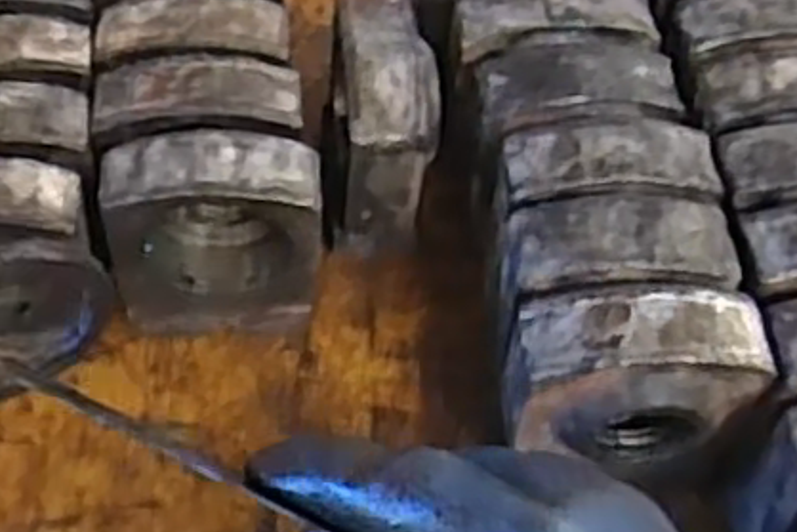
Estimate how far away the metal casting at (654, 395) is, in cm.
83.0
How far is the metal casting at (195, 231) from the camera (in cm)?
93.3
